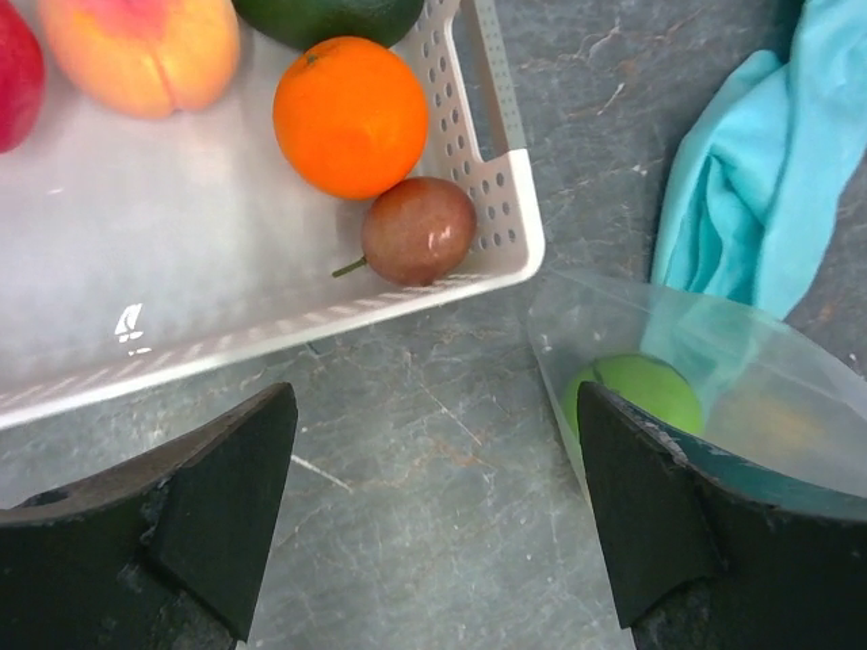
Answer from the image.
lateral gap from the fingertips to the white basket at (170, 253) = left: 14.4 cm
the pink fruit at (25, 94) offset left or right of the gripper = left: 17.3 cm
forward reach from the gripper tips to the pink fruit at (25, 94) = 13.8 cm
